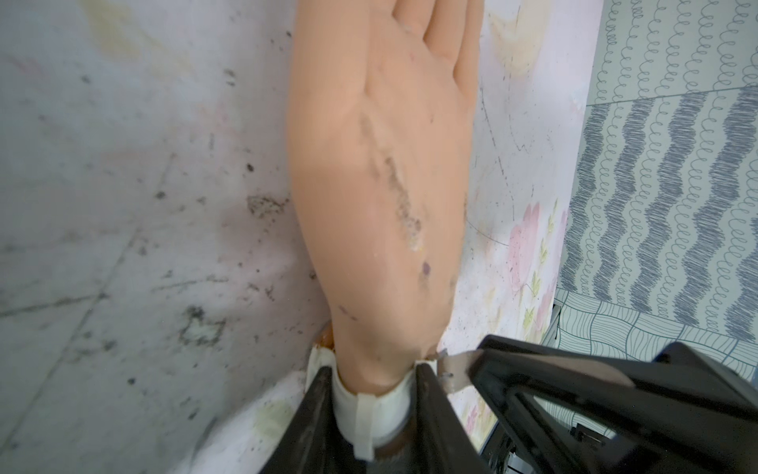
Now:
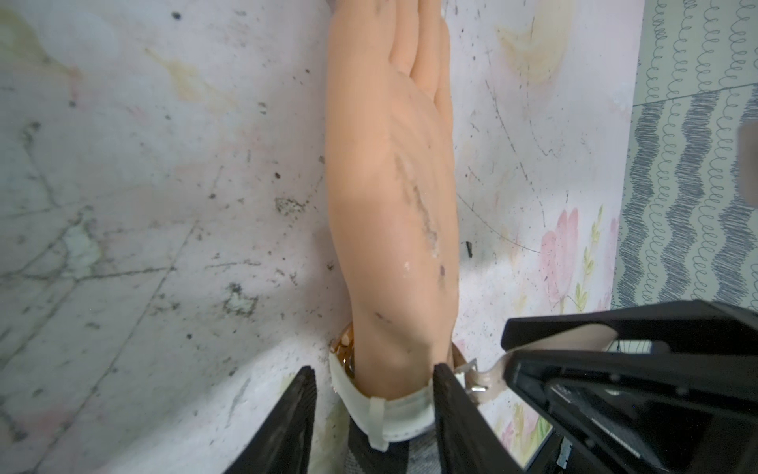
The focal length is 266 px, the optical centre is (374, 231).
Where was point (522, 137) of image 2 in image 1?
[502, 131]
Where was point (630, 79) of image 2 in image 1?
[586, 81]
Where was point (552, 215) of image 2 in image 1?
[520, 209]
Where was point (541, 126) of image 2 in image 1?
[518, 120]
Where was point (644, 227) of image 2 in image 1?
[586, 218]
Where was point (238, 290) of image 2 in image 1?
[199, 315]
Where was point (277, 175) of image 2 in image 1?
[250, 168]
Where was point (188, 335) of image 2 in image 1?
[131, 380]
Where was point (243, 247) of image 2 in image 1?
[205, 261]
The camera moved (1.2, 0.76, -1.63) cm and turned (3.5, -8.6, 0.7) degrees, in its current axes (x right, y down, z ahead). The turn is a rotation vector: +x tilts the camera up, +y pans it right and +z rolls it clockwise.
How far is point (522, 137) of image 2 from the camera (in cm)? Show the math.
Match in image 1: (502, 131)
Lens distortion: small
With the camera's turn undone = (502, 131) rotated by (-3.5, 8.6, -0.7) degrees = (551, 139)
Shift in x = 551 − 522 = 29 px
Pixels from centre = 551 − 374 = 177 px
Depth = (focal length × move right − pixels from centre × move ahead) ÷ shift = (266 × 1.2 − 177 × (-1.63)) ÷ 29 = (319.2 − (-288.51)) ÷ 29 = 607.71 ÷ 29 = 21.0 cm
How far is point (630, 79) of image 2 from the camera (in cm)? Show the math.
Match in image 1: (586, 81)
Lens distortion: small, but non-square pixels can throw off triangulation
Estimated depth ≈ 38.5 cm
